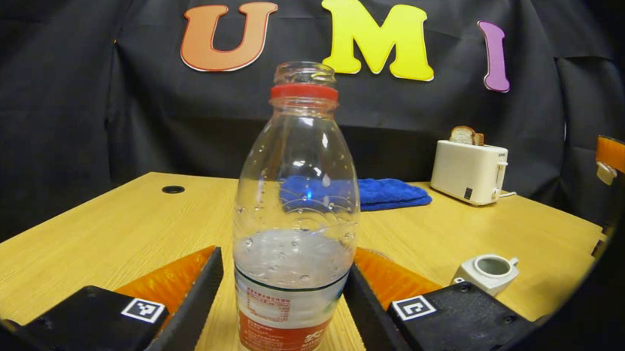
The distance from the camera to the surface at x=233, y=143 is 59 centimeters.
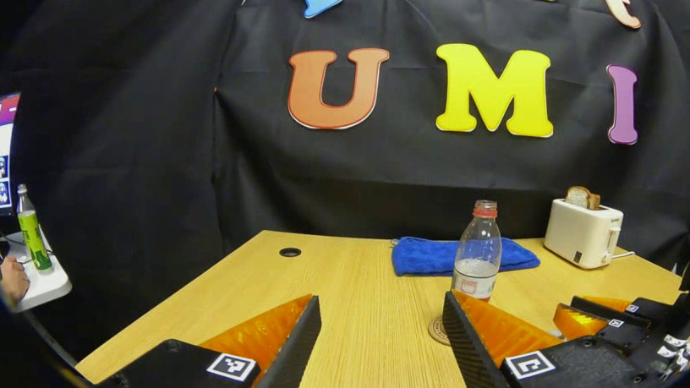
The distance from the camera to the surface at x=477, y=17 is 55 centimeters.
